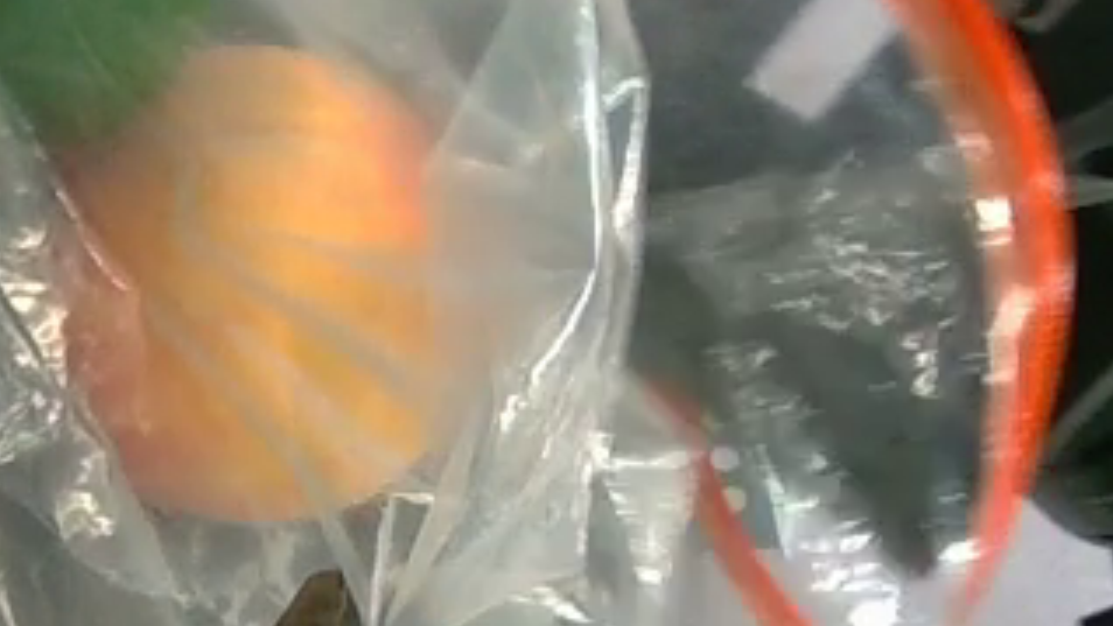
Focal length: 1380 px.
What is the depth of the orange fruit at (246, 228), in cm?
17.0
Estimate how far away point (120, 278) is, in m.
0.176
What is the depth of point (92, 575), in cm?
18.2
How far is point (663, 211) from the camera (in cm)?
17.7
